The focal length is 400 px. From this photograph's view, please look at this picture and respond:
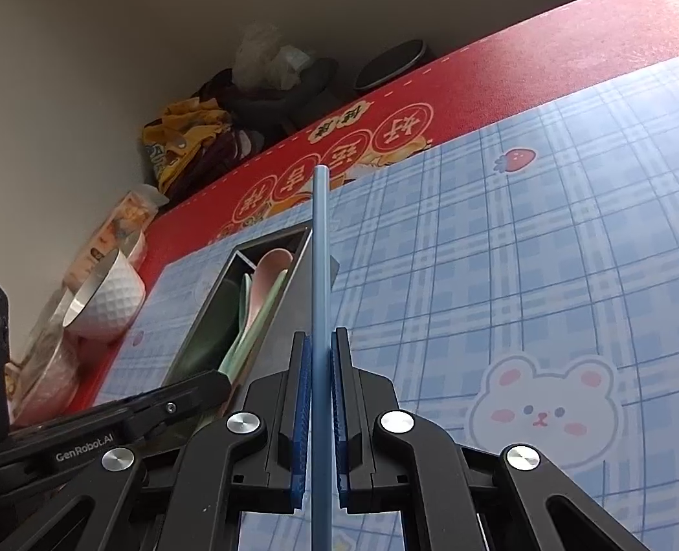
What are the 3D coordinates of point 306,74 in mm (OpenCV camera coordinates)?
(-86, -547, 990)

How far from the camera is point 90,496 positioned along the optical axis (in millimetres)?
54

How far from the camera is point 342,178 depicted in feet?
1.25

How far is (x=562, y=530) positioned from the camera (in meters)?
0.05

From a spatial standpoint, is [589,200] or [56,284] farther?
[56,284]

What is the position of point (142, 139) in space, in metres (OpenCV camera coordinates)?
(-0.560, -0.384, 0.997)

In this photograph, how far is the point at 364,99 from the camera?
49.6 cm

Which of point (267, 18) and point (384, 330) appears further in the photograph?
point (267, 18)

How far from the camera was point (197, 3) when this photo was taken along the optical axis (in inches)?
40.43

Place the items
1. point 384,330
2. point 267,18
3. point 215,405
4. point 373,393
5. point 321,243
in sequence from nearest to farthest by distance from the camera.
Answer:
point 373,393, point 321,243, point 215,405, point 384,330, point 267,18

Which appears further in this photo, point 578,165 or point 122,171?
point 122,171

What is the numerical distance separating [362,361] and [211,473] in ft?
0.53

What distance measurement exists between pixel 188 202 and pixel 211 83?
1.858 feet

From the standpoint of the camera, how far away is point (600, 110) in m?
0.21

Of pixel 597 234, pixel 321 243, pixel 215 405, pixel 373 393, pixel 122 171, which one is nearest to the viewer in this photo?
pixel 373 393

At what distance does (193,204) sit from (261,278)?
1.576 feet

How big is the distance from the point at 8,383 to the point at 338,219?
70.3 centimetres

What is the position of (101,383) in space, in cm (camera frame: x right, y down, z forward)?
(-30.9, 14.8, 44.6)

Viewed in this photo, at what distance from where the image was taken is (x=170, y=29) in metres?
1.11

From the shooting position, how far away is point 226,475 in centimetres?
6.5

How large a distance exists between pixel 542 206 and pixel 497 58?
23.4 centimetres

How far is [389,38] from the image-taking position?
102.5cm

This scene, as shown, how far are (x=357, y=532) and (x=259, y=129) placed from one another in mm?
1007
